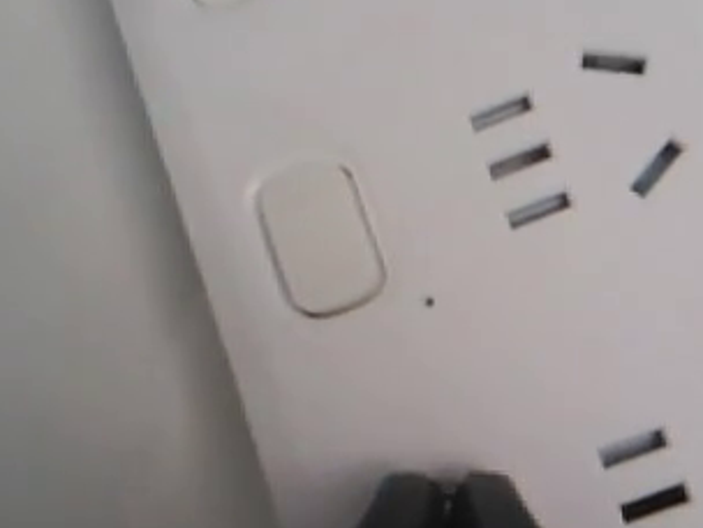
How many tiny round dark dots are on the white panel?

One

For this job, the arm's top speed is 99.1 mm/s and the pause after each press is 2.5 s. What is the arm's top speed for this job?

The arm's top speed is 99.1 mm/s.

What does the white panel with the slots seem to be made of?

It seems to be made of hard plastic.

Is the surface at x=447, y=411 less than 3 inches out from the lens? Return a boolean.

false

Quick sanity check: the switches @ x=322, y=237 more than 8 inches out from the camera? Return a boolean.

false

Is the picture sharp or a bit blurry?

A bit blurry

